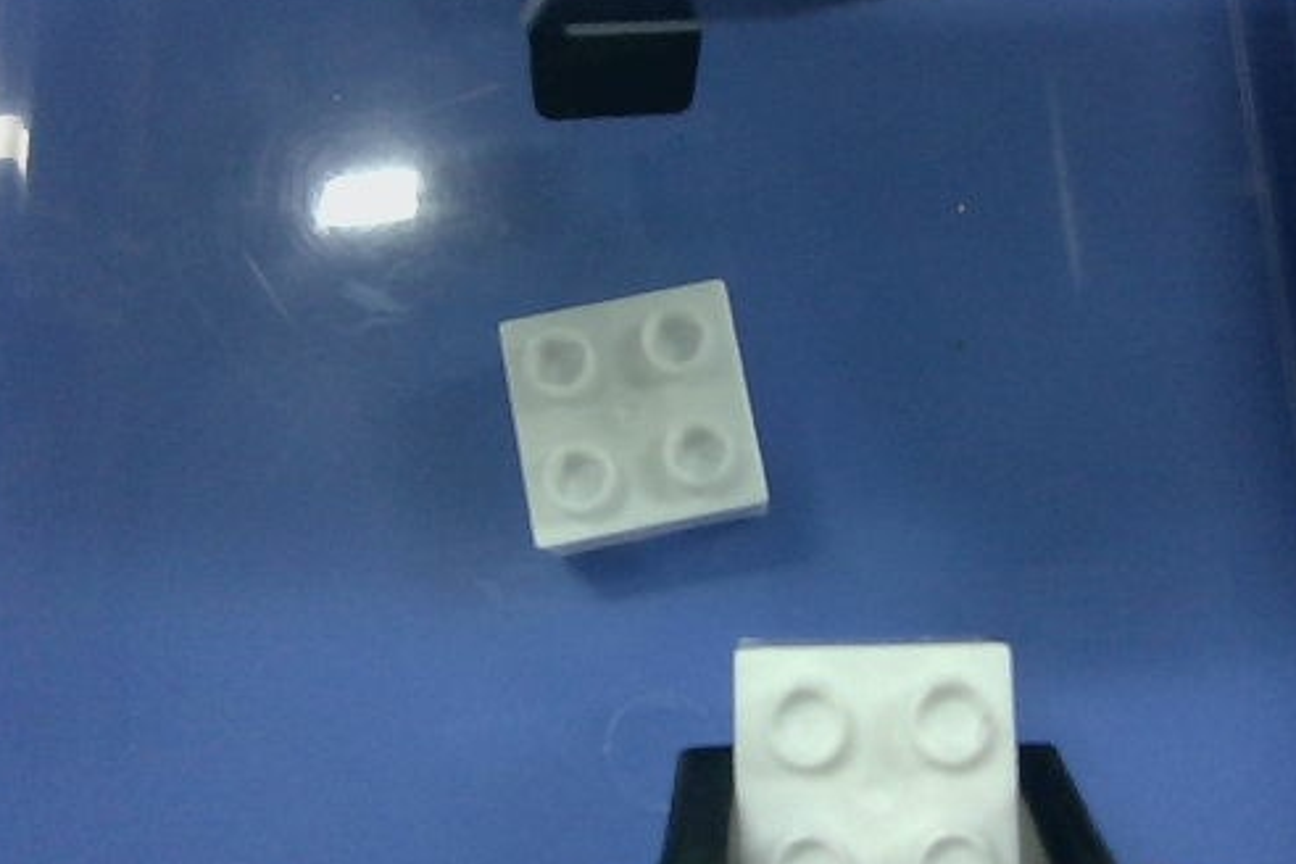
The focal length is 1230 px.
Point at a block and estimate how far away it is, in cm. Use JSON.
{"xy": [628, 393], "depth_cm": 16.7}
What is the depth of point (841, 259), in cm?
19.2
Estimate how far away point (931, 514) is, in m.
0.18
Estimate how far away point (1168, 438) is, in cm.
18.7
